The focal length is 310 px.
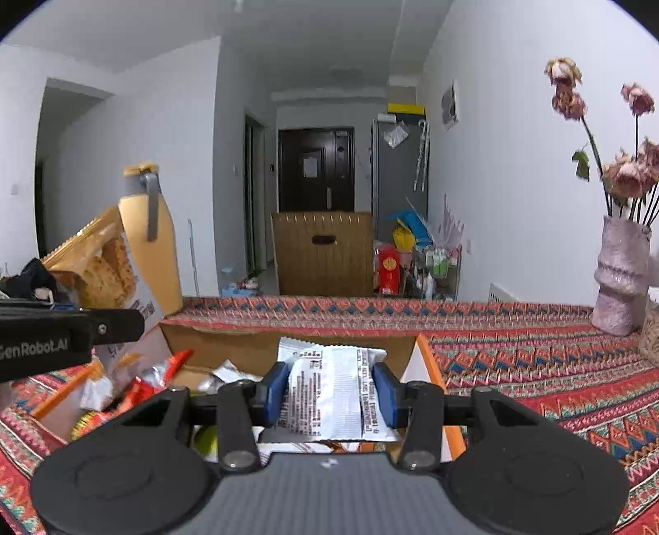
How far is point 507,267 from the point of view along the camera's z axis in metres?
1.257

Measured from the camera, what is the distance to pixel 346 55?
274.1 centimetres

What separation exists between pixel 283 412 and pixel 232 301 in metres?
0.550

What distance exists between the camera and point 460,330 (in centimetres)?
49.9

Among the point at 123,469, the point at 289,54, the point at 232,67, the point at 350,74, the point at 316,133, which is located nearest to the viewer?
the point at 123,469

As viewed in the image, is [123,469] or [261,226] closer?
[123,469]

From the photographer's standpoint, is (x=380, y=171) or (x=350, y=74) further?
(x=350, y=74)

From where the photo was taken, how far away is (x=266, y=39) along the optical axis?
231.5 cm

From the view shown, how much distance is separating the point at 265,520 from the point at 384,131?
315.4 centimetres

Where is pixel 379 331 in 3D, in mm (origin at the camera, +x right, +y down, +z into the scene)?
(80, 57, 506)

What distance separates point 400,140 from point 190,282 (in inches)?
98.26

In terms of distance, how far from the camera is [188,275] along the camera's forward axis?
277.0 cm

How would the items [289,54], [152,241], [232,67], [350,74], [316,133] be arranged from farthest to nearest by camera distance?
[316,133], [350,74], [289,54], [232,67], [152,241]

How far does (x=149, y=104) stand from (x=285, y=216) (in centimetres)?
256.2

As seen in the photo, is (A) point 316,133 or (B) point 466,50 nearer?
(B) point 466,50

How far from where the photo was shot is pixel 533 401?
11.53 inches

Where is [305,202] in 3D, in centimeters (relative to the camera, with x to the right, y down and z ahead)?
(-40.3, -150.0, 465.9)

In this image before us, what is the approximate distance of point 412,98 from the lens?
304.3cm

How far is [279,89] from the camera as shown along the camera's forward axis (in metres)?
3.810

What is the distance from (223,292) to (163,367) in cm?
271.9

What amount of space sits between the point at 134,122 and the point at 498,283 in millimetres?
3438

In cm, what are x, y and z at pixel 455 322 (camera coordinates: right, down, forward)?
(22.9, 4.6, 52.9)

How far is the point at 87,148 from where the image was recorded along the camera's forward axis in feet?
7.670
